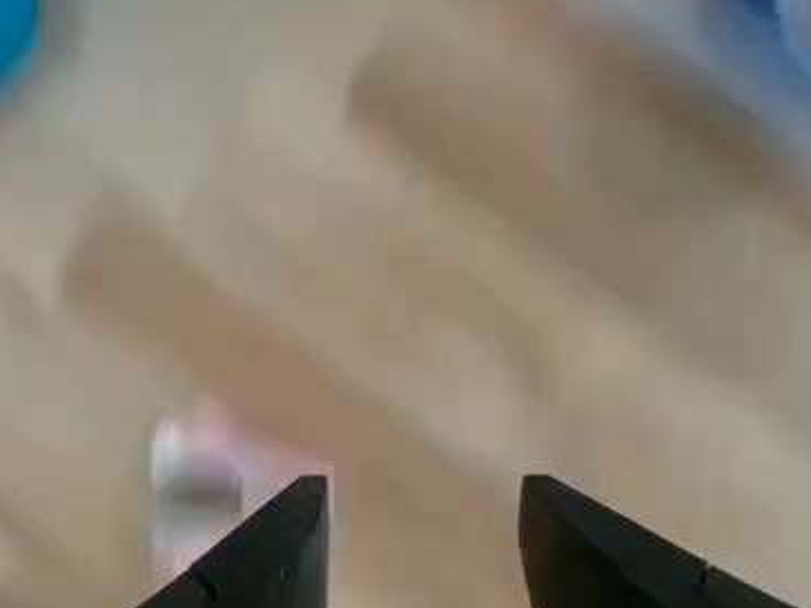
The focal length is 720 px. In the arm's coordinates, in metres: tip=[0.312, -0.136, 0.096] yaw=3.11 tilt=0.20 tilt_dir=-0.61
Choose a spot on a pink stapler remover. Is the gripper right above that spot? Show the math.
Pink stapler remover: at (197, 479)
Where the gripper would land: (463, 360)
Gap right in the image ≈ -0.081 m
Gap up in the image ≈ -0.041 m
Image right, in the arm's axes = (cos(yaw), sin(yaw)) = (cos(3.11), sin(3.11)) = (-1.000, 0.032)
Image up, in the arm's axes = (-sin(yaw), cos(yaw)) = (-0.032, -1.000)
Move = gap right * image right + gap up * image up = -0.081 * (-1.000, 0.032) + (-0.041) * (-0.032, -1.000) = (0.082, 0.038) m
New position = tip + move = (0.312, -0.136) + (0.082, 0.038) = (0.394, -0.098) m
Distance to move = sqrt(0.082^2 + 0.038^2) = 0.090 m
Lined up (within 0.02 m)? 0.090 >= 0.02, so no
